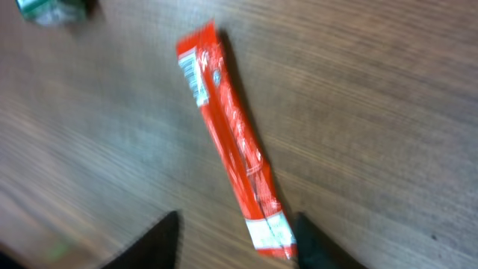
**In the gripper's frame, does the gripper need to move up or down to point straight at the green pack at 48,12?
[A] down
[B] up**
B

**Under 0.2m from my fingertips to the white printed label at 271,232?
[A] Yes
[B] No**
A

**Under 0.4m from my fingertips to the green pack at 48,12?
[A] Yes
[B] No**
A

